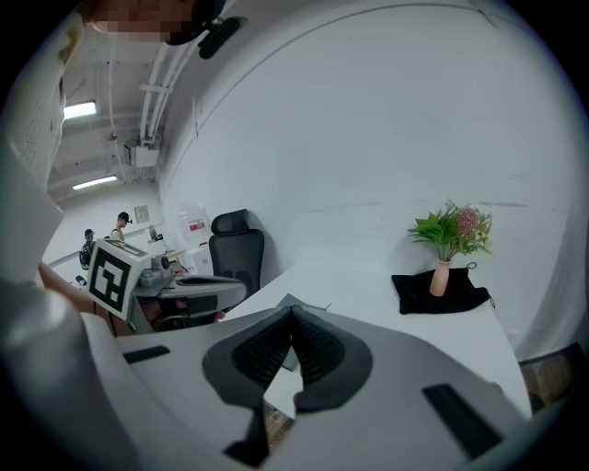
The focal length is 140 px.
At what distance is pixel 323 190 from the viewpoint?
1.959 ft

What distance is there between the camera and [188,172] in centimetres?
141.8

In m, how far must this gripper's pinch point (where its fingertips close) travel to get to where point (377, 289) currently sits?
0.495

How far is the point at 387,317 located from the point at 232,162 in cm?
120.4

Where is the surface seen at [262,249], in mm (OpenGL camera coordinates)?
(-195, -71, -844)

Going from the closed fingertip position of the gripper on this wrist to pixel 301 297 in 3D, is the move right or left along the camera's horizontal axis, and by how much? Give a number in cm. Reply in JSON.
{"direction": "right", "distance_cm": 3.4}

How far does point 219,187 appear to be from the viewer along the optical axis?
3.453 ft

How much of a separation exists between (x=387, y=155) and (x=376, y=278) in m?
0.485

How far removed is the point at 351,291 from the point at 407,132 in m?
0.628

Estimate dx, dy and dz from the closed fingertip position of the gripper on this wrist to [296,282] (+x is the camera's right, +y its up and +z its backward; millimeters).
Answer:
(18, -147, -502)

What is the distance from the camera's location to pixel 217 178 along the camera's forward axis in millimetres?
1043

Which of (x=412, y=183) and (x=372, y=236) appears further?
(x=372, y=236)

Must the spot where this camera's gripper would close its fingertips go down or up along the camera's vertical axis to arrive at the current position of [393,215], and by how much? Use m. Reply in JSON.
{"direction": "up", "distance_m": 0.140}

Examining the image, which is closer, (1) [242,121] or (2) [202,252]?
(1) [242,121]

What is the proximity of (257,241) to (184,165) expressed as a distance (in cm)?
171.8

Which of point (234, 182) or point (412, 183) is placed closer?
point (412, 183)

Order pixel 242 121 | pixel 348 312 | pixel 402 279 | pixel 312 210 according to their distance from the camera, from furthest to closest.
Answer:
pixel 242 121 > pixel 312 210 > pixel 402 279 > pixel 348 312

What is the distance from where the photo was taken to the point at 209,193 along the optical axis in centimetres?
118.5

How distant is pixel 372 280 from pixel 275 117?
0.933 m

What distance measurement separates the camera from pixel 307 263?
2.468 ft

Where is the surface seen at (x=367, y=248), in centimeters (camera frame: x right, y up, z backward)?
(31.4, -4.5, -55.5)

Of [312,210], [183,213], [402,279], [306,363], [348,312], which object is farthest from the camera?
[183,213]

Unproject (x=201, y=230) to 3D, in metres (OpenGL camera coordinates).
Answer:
(-0.971, 0.083, -1.290)

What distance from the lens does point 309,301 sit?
0.475 metres

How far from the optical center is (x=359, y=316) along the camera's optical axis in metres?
0.362

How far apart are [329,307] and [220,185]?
117.0 cm

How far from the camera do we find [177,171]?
67.03 inches
